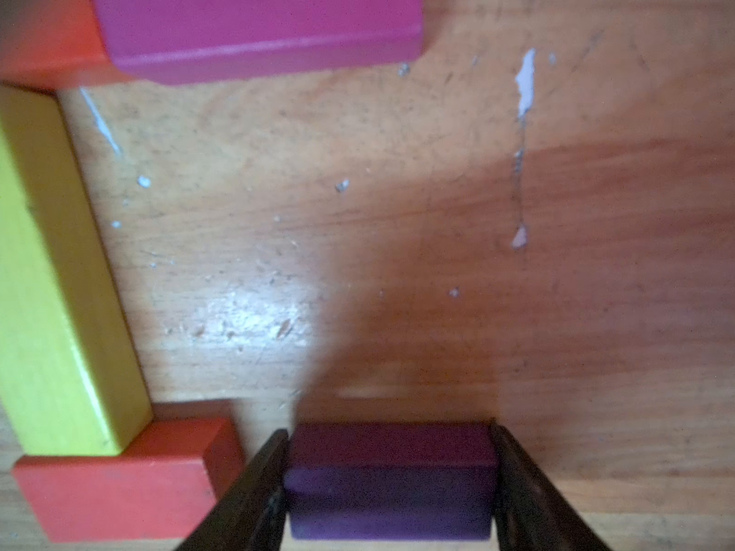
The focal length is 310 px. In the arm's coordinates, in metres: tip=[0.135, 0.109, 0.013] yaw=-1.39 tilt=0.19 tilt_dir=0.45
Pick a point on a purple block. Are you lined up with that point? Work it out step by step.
Purple block: pixel (389, 448)
Spot straight below the gripper: (393, 445)
Error right in the picture ≈ 0.000 m
Error up in the picture ≈ 0.005 m
Picture right, in the arm's axes = (cos(yaw), sin(yaw)) = (cos(-1.39), sin(-1.39)) = (0.180, -0.984)
Picture up, in the arm's axes = (-sin(yaw), cos(yaw)) = (0.984, 0.180)
Move = error right × picture right + error up × picture up = 0.000 × (0.180, -0.984) + 0.005 × (0.984, 0.180) = (0.005, 0.001) m
Target = tip + move = (0.135, 0.109) + (0.005, 0.001) = (0.140, 0.110) m
Length of the move = √(0.005² + 0.001²) = 0.005 m
Lined up (within 0.02 m)? 0.005 < 0.02, so yes
